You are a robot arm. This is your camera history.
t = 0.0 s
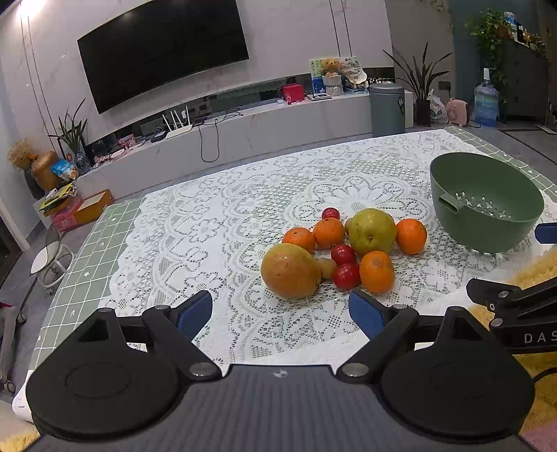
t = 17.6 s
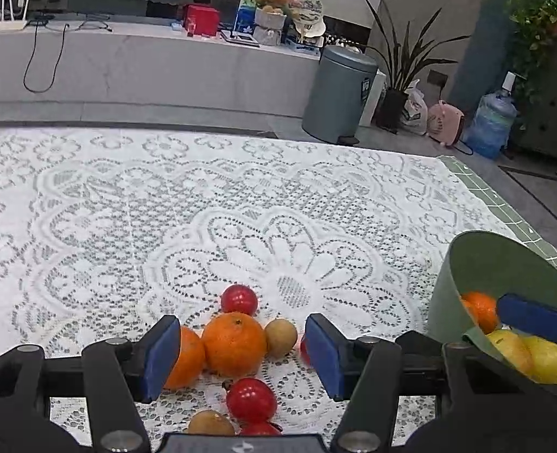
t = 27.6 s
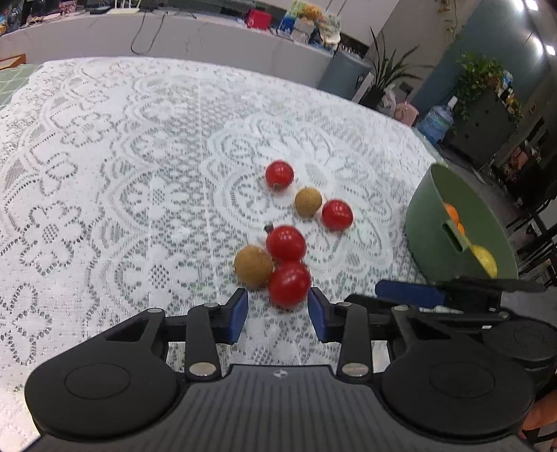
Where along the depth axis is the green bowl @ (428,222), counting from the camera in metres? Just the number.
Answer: 0.238
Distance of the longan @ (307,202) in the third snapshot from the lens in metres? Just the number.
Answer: 0.239
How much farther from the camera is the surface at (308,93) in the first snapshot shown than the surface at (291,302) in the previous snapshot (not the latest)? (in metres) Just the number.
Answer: 1.466
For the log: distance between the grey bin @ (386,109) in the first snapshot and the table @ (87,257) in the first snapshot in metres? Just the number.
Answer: 1.771
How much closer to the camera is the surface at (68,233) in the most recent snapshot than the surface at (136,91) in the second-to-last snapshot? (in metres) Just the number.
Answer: 1.402
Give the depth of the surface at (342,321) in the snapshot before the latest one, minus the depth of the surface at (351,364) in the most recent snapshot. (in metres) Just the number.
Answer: 0.276
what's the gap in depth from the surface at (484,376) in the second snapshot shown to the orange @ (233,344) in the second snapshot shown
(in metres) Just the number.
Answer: 0.170
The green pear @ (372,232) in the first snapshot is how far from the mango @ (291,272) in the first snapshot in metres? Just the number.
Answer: 0.105
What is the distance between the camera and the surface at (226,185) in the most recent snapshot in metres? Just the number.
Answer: 0.236
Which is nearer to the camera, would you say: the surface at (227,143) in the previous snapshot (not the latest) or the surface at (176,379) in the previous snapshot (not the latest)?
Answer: surface at (176,379) in the previous snapshot (not the latest)
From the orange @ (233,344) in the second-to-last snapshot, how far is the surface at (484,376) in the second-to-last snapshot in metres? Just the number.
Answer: 0.192
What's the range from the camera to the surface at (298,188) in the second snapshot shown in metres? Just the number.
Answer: 0.504
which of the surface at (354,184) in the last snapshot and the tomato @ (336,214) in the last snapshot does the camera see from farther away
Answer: surface at (354,184) in the last snapshot
